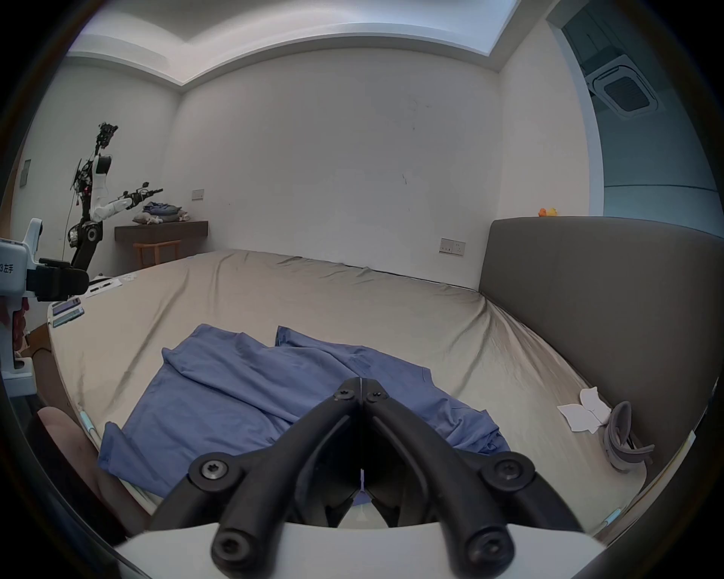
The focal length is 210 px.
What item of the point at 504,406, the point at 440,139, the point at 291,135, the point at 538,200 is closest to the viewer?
the point at 504,406

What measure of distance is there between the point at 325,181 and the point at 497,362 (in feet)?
4.644

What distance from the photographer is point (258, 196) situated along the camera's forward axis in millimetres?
1422

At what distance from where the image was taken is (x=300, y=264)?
51.58 inches

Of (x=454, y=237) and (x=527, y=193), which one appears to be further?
(x=454, y=237)

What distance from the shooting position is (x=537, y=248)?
0.730m

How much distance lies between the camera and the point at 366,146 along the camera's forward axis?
1.246 m

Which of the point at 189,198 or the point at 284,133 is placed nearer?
the point at 284,133

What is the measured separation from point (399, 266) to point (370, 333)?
919 millimetres

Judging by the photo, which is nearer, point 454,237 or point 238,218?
point 454,237

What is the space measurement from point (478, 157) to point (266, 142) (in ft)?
5.145

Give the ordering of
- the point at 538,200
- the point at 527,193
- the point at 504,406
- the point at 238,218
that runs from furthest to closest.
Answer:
1. the point at 238,218
2. the point at 527,193
3. the point at 538,200
4. the point at 504,406

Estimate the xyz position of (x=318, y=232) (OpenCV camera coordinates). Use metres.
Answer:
(-0.308, -0.405, 1.446)

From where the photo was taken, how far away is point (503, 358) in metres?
0.520

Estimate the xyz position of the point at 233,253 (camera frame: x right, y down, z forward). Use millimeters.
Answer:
(-940, -263, 1376)

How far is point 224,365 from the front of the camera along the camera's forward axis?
1.187 ft

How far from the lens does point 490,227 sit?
124.3cm

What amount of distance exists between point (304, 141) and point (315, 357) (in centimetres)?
152.2

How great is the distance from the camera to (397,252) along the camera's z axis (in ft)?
4.653

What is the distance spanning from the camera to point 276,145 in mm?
1299

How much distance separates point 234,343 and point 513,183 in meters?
1.599

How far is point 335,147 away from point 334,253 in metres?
0.760

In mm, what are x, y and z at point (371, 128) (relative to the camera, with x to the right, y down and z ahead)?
(64, -1111, 1204)
